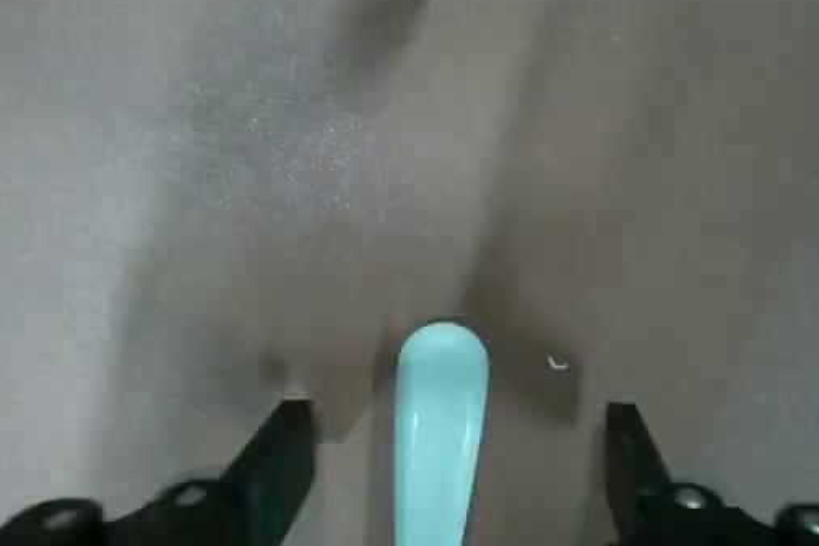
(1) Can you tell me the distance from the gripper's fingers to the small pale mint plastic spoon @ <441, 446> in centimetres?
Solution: 0.8 centimeters
